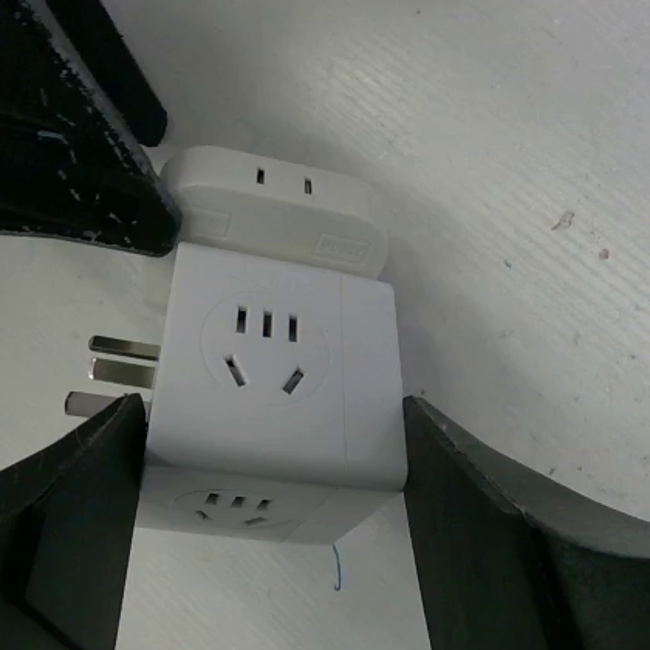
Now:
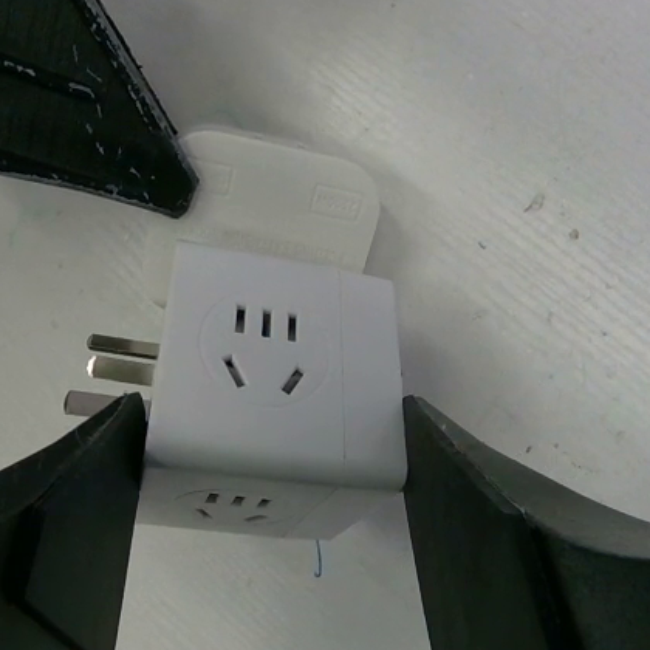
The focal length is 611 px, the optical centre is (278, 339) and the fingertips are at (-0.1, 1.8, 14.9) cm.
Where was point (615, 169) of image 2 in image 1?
[648, 186]
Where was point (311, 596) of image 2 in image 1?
[330, 606]
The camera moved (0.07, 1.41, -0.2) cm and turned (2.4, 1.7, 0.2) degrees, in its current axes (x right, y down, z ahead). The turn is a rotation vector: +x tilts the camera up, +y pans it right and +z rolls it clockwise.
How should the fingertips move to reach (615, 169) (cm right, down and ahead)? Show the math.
Same point in image 1: (648, 186)
Lens distortion: small
With the camera's turn undone = (648, 186) rotated by (-2.4, -1.7, -0.2) degrees = (620, 214)
Disparity in y = 214 - 169 = 45 px
Pixels from centre = 214 - 339 = -125 px
Depth = (focal length * move down - pixels from centre * move ahead) / disparity = (611 * 1.41 - (-125) * (-0.2)) / 45 = (861.51 - 25) / 45 = 836.51 / 45 = 18.6 cm
Right of the camera = (x - centre x) * depth / focal length = (615 - 278) * 18.6 / 611 = 10.3 cm
Down from the camera = (y - centre y) * depth / focal length = (169 - 339) * 18.6 / 611 = -5.2 cm
Offset = (right, down, depth) - fingertips = (10.3, -5.2, 18.6) - (-0.1, 1.8, 14.9) = (10.4, -7.0, 3.7) cm
Between the fingers? no
